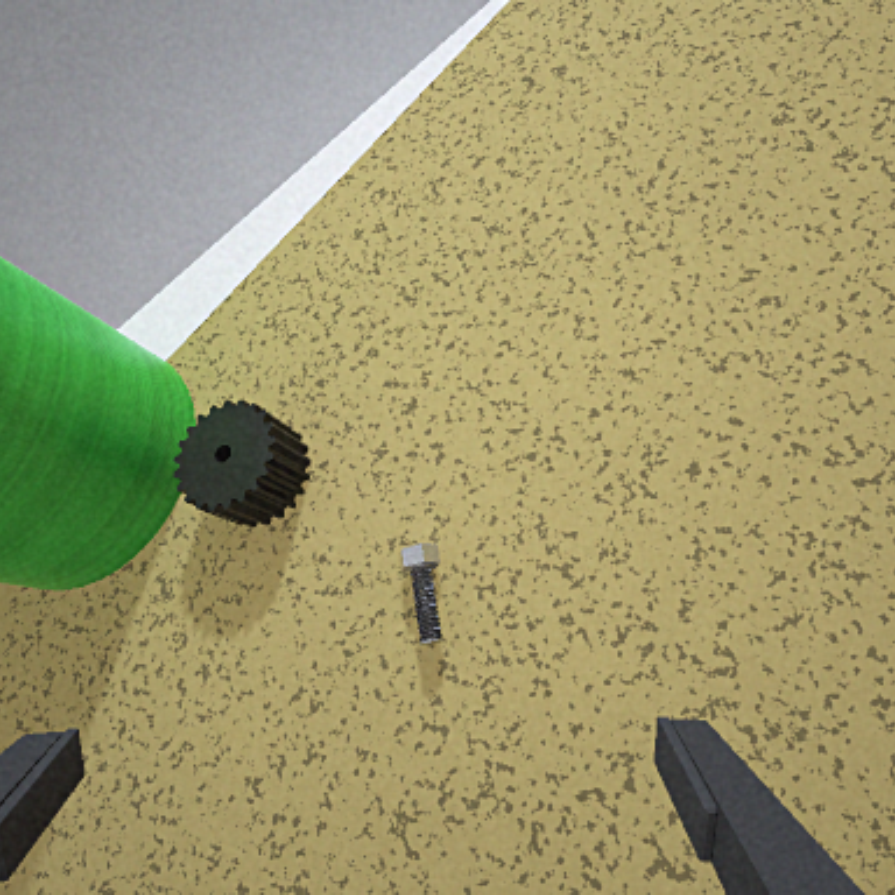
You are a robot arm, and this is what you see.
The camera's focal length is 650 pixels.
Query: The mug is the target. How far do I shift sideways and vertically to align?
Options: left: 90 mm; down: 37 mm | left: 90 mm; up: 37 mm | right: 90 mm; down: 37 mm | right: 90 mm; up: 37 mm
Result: left: 90 mm; up: 37 mm
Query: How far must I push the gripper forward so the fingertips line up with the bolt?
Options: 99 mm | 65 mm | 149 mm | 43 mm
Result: 65 mm
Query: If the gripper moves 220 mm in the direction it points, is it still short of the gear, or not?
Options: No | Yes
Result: No
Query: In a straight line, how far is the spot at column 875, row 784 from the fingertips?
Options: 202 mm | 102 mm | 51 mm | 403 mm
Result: 102 mm
